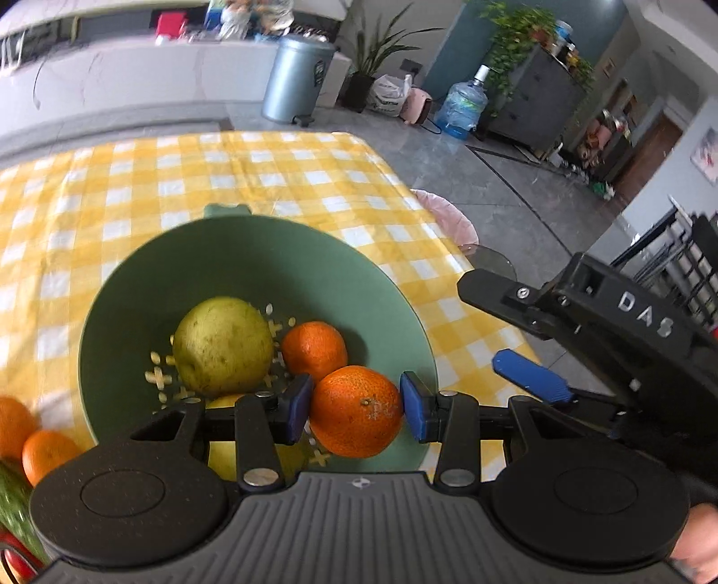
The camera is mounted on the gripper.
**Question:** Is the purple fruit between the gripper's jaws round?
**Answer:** It is round, but orange, not purple.

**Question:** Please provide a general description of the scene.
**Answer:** A black gripper holds a fruit over a green bowl containing more fruit, on a table covered with a checked cloth. Further produce lies at the left edge of the view. The room behind has a grey tiled floor, a bin, potted plants and a large water bottle.

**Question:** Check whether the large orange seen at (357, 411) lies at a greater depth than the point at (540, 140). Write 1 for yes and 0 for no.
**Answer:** 0

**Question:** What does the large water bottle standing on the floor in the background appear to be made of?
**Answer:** Clear plastic.

